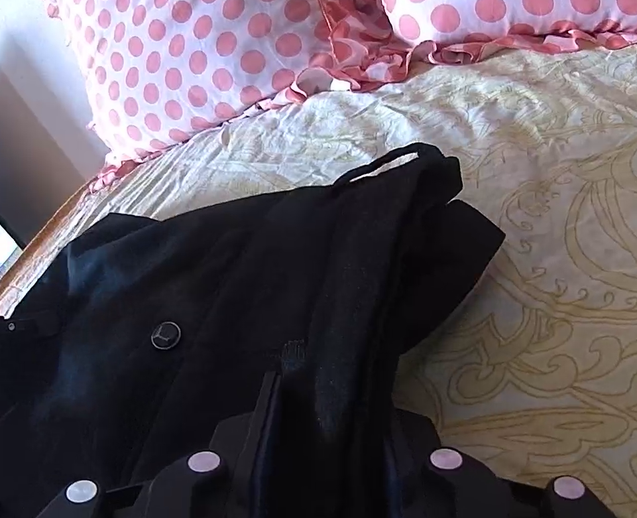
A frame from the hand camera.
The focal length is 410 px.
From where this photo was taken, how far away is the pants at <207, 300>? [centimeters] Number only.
17.4
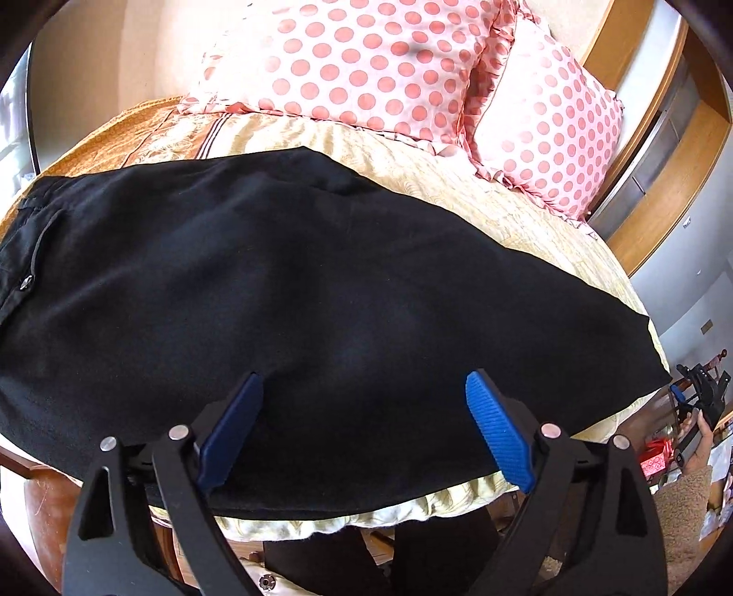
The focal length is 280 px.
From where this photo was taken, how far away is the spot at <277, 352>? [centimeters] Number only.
13.3
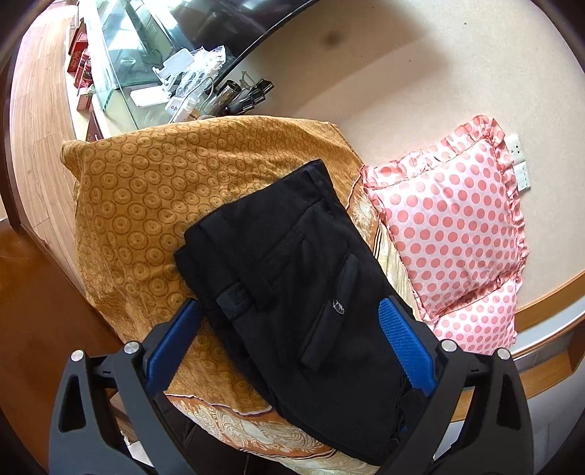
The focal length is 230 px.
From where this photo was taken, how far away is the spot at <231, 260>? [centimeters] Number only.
10.6
